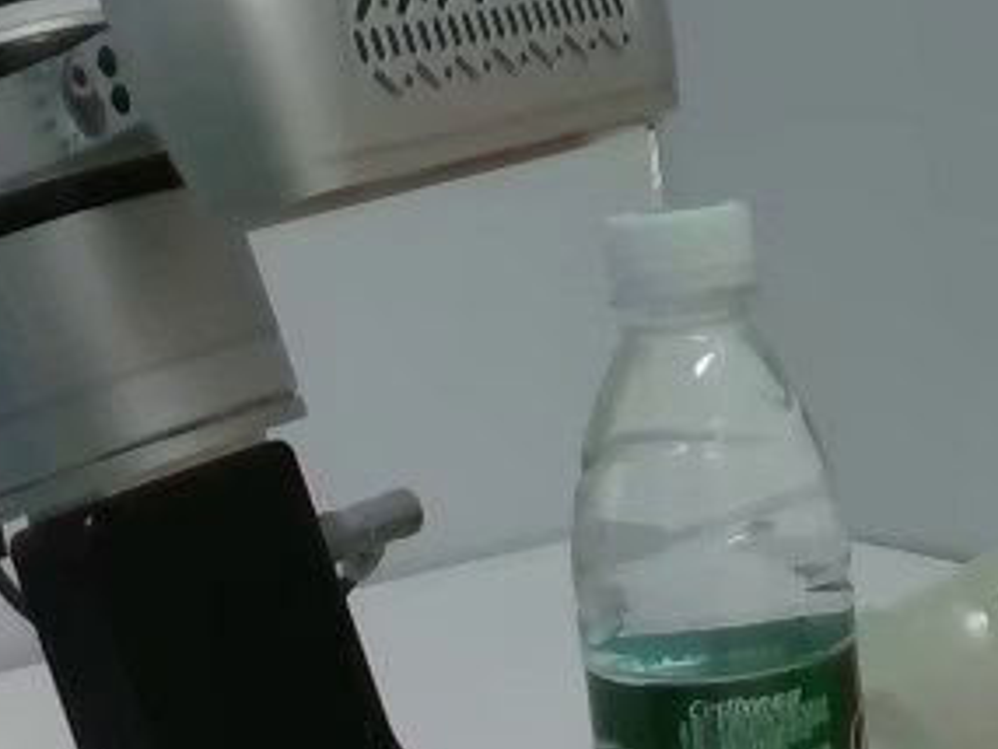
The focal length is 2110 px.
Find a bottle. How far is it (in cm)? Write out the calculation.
Location: (709, 540)
Endpoints: (581, 646), (853, 621)
Size in the image = √((853 − 581)² + (646 − 621)²) = 273 px
Physical size ≈ 5.7 cm
Distance = focal length × physical size / size in the image = 2110 × 5.7 / 273 = 44.1 cm
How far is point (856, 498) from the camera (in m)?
0.902
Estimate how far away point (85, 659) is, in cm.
31.6
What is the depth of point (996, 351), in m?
0.810
